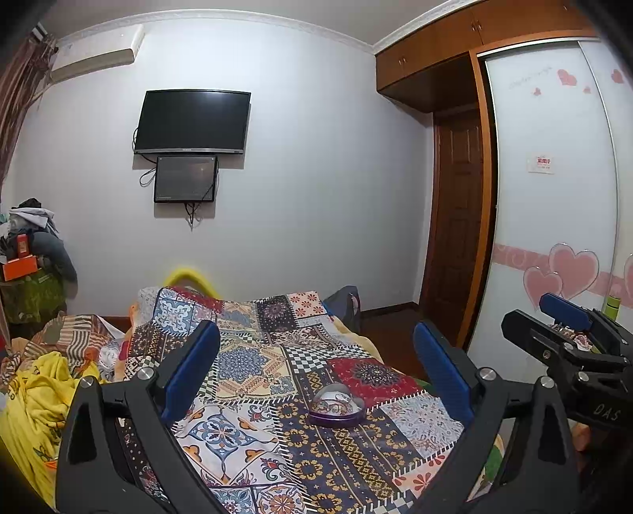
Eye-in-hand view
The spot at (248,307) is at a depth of 1.0 m.
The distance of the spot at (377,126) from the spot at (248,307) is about 1.7 m.
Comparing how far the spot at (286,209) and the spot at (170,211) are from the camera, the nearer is the spot at (170,211).
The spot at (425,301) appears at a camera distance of 2.2 m.
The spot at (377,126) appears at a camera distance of 1.8 m.
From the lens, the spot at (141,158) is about 1.2 m away.
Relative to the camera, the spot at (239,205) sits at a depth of 1.5 m.
